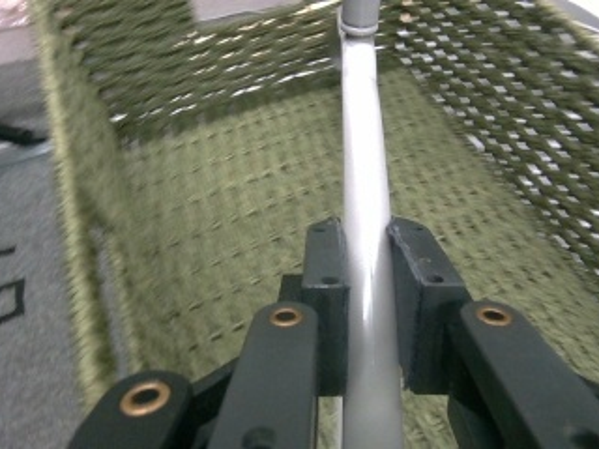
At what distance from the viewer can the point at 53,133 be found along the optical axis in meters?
0.177

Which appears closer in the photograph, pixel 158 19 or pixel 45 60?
pixel 45 60

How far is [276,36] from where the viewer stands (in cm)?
31.1

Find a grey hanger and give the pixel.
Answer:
[360,131]

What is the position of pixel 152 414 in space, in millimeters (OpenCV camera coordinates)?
(-19, 25, 54)

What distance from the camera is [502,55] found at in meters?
0.247

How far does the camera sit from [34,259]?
3.796ft

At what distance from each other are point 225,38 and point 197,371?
0.228 m

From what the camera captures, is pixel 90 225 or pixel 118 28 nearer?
pixel 90 225

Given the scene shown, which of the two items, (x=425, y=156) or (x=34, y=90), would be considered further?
(x=34, y=90)

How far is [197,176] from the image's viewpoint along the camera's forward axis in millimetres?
302

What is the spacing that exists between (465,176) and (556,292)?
100 mm

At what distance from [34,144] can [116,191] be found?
1371 millimetres

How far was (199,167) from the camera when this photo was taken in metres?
0.306

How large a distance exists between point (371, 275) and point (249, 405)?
0.186ft

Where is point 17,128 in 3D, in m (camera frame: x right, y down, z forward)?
(-0.889, -0.306, 1.354)

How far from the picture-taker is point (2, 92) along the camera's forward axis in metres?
1.495

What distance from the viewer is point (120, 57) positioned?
279 mm
